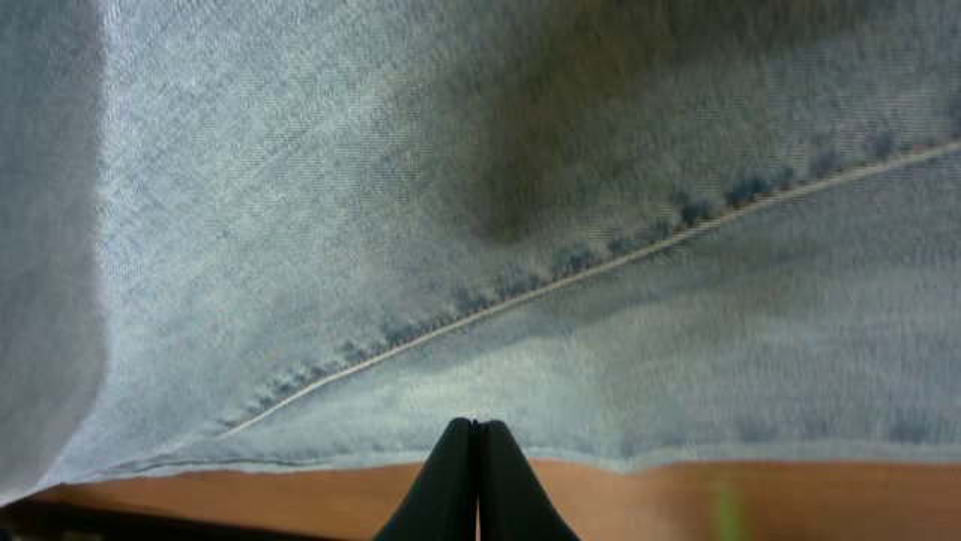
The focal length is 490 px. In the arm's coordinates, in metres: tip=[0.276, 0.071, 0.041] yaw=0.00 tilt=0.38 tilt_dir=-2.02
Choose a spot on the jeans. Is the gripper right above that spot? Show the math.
Jeans: at (572, 218)
Going straight down, the gripper lands at: (509, 269)
Gap right in the picture: about 0.014 m
Gap up in the picture: about 0.020 m
Picture right, in the arm's axes = (cos(yaw), sin(yaw)) = (cos(0.00), sin(0.00)) = (1.000, 0.000)
Picture up, in the arm's axes = (-sin(yaw), cos(yaw)) = (0.000, 1.000)
Move = gap right * picture right + gap up * picture up = 0.014 * (1.000, 0.000) + 0.020 * (0.000, 1.000) = (0.014, 0.020) m
Goal = tip + move = (0.276, 0.071) + (0.014, 0.020) = (0.290, 0.091) m
Distance to move = sqrt(0.014^2 + 0.020^2) = 0.024 m
Lined up (within 0.02 m)? 0.024 >= 0.02, so no
